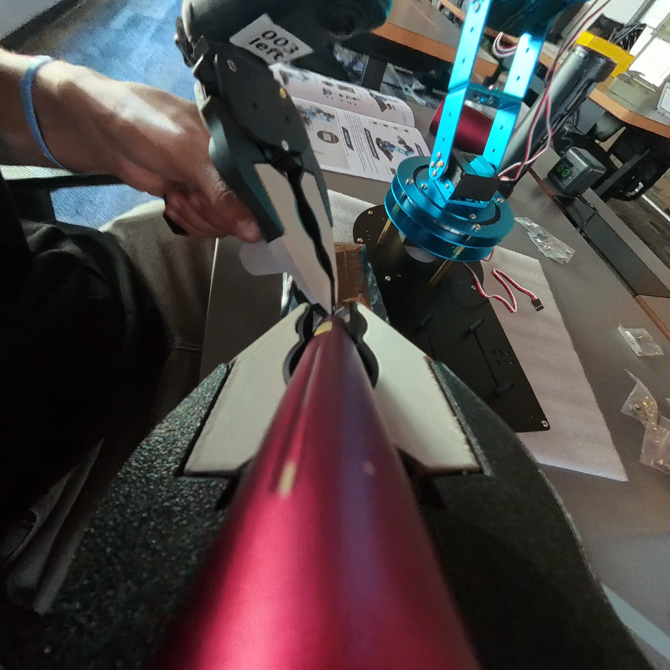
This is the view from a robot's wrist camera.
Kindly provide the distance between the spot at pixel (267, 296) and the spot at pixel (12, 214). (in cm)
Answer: 19.1 cm
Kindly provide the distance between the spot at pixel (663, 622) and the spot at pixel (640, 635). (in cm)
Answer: 2.4 cm
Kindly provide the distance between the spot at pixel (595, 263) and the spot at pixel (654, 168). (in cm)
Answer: 206.1 cm
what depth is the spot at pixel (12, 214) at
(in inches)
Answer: 8.2 in
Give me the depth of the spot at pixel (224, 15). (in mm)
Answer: 143 mm
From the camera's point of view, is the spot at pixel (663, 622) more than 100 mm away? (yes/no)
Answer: Yes
